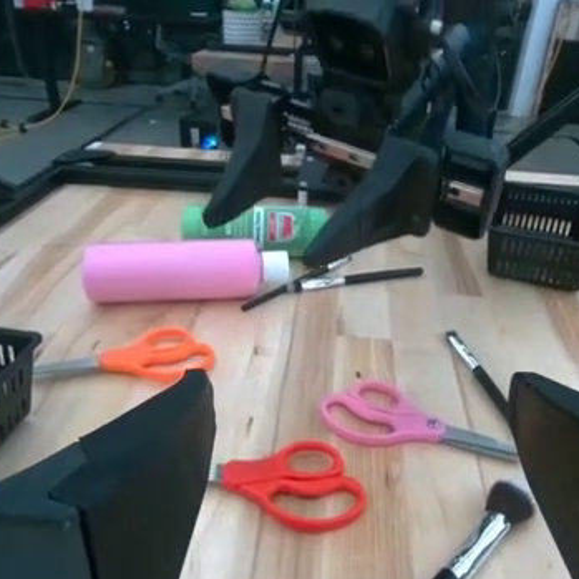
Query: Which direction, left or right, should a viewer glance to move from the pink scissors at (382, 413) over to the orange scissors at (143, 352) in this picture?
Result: left
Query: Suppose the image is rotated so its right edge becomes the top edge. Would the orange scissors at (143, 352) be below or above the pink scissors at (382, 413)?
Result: below
